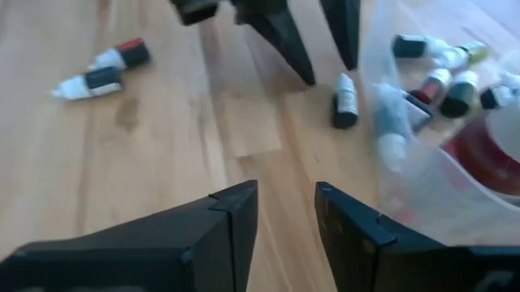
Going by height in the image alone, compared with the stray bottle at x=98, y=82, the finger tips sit lower.
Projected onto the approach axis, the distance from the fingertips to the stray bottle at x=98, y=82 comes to 10.9 cm.
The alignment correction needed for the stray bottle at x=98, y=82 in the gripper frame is 13.8 cm left and 3.2 cm up.
